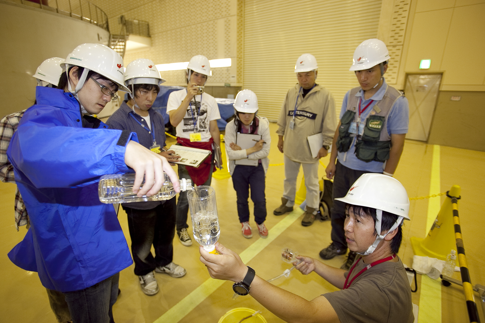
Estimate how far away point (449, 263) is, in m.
2.713
